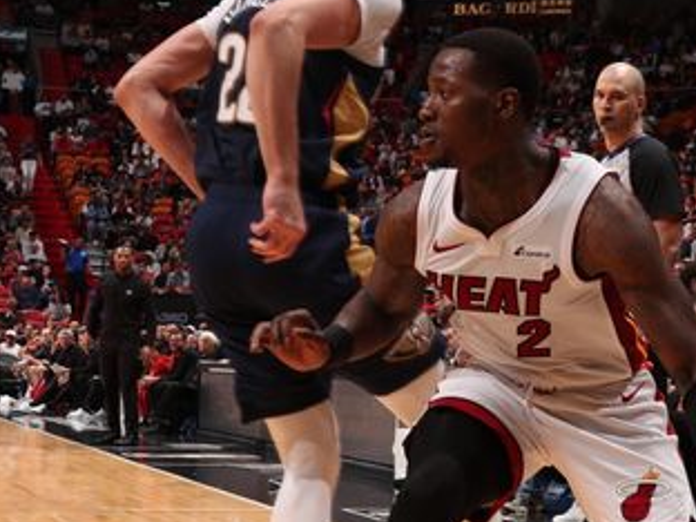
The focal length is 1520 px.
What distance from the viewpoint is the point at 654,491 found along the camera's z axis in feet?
10.1

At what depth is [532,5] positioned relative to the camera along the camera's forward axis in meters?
33.9

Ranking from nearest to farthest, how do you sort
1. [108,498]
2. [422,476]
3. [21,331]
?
1. [422,476]
2. [108,498]
3. [21,331]

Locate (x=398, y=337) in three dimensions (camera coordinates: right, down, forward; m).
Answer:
(0.11, 0.17, 3.34)

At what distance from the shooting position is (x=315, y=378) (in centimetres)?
366

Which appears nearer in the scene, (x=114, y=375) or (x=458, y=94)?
(x=458, y=94)

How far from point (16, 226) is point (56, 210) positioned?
6.10 feet

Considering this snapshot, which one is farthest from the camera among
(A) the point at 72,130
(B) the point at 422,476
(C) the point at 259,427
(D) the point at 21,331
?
(A) the point at 72,130

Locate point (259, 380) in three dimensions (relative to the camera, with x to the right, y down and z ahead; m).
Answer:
(-0.21, 0.28, 3.67)

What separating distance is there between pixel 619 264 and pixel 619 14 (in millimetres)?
31211

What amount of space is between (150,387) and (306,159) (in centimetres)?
1185

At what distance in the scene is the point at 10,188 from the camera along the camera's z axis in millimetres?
29897

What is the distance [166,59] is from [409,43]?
31532 millimetres

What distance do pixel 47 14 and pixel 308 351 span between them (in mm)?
33232

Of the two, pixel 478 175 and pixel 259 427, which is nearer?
pixel 478 175

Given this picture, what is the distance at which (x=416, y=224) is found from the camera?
3.17 m

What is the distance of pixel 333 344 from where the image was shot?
3.12 metres

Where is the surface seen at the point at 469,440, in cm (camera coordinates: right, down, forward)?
(24, 36, 304)

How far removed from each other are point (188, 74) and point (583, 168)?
1236 millimetres

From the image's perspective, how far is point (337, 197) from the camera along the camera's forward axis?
148 inches

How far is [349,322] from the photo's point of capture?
319 cm

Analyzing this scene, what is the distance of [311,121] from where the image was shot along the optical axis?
370cm

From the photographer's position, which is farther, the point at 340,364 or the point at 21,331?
the point at 21,331
